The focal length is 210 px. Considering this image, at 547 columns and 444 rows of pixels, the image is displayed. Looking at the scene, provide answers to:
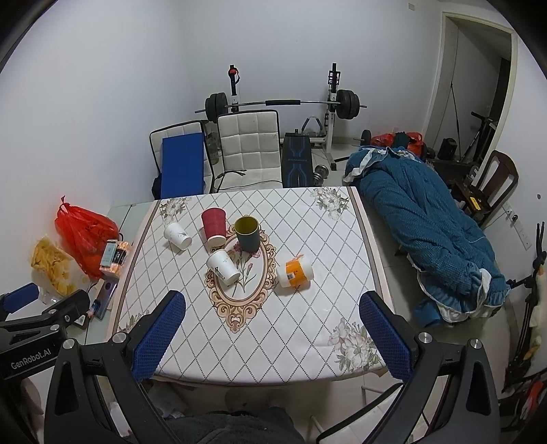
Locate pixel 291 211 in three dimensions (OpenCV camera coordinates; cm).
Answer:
(7.3, -7.7, 78.3)

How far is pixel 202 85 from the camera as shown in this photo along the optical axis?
1.77 meters

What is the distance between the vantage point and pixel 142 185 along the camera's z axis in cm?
118.5

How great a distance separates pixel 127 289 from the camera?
597mm

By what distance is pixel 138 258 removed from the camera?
679 millimetres

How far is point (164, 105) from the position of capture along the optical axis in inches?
51.63

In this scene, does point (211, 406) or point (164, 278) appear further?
point (211, 406)

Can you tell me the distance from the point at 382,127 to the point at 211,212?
2640mm

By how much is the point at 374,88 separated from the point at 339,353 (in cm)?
263.3

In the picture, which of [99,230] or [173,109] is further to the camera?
[173,109]

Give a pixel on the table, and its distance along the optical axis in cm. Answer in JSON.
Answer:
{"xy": [324, 302], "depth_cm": 56.2}

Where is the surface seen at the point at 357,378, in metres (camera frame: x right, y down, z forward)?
(0.505, 0.862, 0.939)

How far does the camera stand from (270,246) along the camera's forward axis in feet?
2.27

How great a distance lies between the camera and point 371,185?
1.56m

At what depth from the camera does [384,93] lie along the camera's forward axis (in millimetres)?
1860

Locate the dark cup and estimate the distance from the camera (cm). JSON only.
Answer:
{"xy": [246, 233], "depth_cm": 64.2}

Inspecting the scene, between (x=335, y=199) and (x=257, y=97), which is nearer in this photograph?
(x=335, y=199)

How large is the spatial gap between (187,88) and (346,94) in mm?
1611

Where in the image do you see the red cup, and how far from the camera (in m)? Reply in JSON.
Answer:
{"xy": [214, 226], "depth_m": 0.668}

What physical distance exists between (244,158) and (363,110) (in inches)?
69.58
